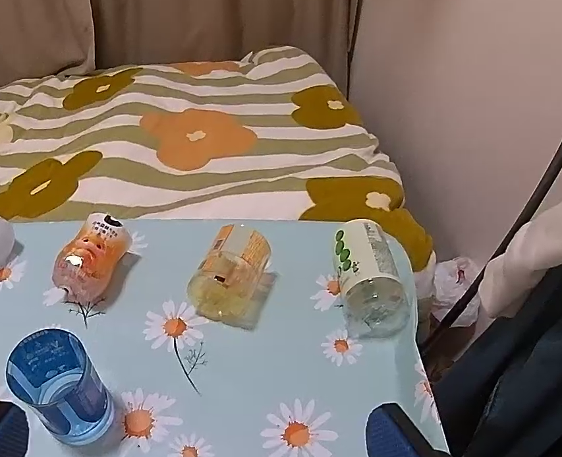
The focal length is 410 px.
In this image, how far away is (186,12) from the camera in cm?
140.5

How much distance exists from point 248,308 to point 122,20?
1.433 meters

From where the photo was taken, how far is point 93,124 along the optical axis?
995 millimetres

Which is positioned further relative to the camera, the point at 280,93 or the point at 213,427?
the point at 280,93

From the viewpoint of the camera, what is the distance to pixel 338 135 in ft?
3.339

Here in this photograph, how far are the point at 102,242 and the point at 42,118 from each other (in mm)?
968

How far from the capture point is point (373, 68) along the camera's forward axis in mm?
1339

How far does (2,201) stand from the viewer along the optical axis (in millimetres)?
785

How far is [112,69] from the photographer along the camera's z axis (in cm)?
136.0

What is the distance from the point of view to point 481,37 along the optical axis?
74.9cm

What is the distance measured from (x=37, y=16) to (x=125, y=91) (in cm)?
59.3

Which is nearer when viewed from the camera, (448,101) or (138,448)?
(138,448)

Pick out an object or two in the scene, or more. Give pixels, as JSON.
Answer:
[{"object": "cup", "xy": [59, 394]}]

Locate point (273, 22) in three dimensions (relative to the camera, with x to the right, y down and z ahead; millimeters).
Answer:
(11, -861, 1543)

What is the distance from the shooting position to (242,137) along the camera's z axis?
101.3 centimetres

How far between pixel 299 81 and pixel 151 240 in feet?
3.178

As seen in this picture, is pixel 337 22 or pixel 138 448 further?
pixel 337 22

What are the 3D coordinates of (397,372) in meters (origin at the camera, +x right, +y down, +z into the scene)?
(0.116, 0.130, 0.357)
